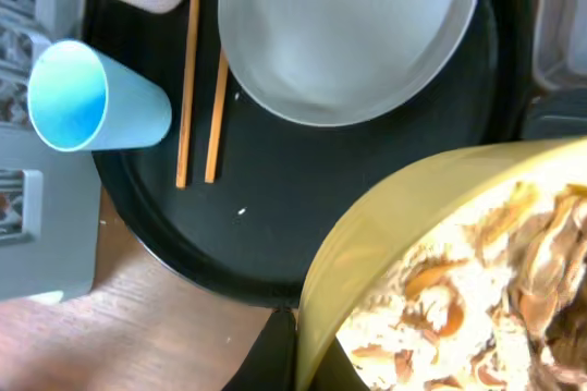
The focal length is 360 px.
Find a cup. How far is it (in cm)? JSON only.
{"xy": [81, 120], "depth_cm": 28.1}
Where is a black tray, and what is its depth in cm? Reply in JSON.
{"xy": [236, 231], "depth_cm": 30.5}
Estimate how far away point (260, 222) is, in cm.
29.7
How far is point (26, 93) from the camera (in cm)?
28.6
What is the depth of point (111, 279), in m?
0.360
